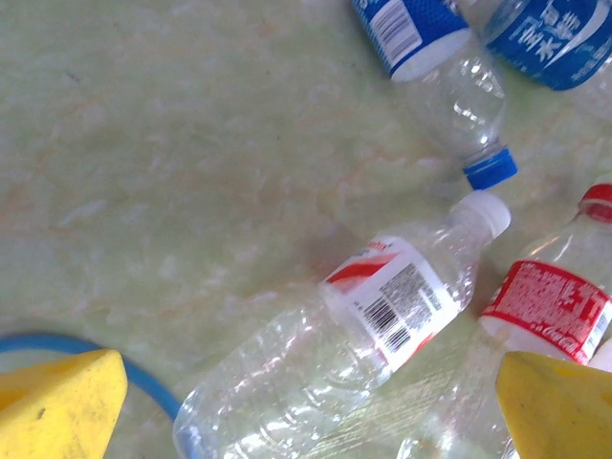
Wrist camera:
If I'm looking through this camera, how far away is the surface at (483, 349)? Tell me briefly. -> Depth: 26.7 centimetres.
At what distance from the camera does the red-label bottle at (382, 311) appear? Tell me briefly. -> Approximately 19.2 centimetres.
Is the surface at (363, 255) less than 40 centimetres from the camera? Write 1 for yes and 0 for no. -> 1
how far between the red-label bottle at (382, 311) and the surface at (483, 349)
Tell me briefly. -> roughly 12.4 centimetres
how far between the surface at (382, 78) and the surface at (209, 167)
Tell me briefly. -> About 14.3 centimetres, straight-line.
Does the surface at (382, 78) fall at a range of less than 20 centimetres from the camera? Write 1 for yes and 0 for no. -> 0
